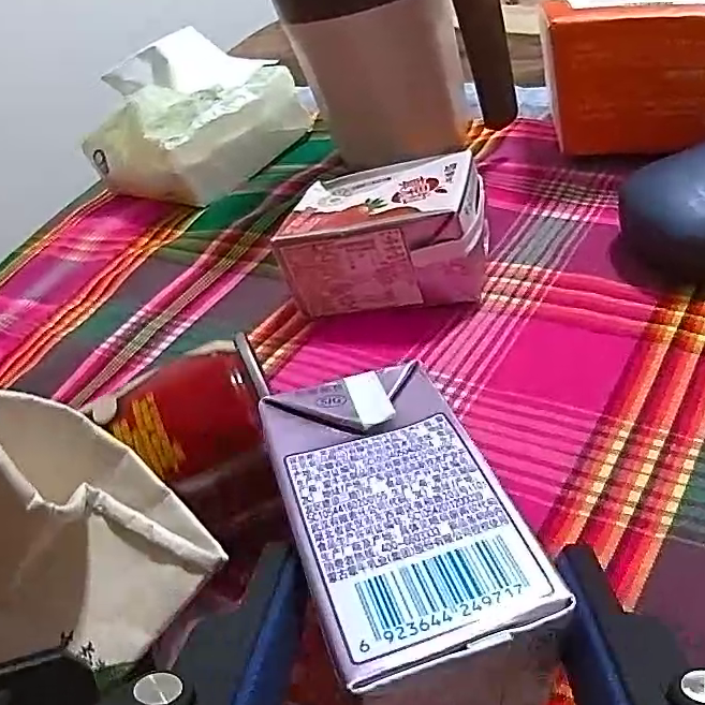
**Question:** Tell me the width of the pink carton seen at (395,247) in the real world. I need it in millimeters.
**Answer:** ~76 millimeters

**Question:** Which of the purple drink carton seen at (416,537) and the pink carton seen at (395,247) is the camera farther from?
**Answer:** the pink carton

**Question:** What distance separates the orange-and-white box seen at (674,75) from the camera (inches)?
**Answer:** ~9.5 inches

